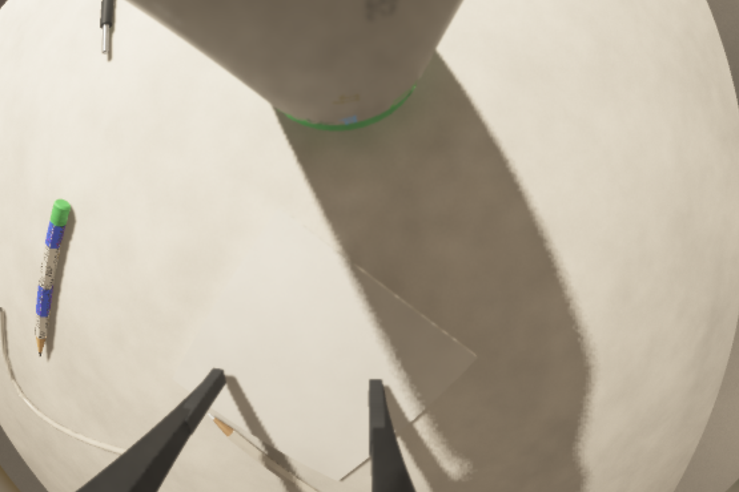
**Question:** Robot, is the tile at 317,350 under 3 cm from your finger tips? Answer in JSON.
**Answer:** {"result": true}

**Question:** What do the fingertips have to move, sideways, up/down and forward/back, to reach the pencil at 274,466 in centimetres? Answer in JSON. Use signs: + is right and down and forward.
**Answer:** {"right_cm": -1.9, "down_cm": 6.6, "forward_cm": 0.6}

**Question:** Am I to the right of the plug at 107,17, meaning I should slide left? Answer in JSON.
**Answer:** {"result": true}

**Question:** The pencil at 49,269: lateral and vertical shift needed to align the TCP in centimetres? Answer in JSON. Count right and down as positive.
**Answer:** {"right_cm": -15.0, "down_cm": -5.0}

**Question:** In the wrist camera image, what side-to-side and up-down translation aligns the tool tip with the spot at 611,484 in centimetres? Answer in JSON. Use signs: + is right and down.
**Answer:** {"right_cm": 24.4, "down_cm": 14.5}

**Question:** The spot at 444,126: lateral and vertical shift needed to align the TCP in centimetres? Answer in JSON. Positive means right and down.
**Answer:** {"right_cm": 6.3, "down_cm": -10.9}

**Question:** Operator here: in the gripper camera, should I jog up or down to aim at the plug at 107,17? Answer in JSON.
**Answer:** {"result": "up"}

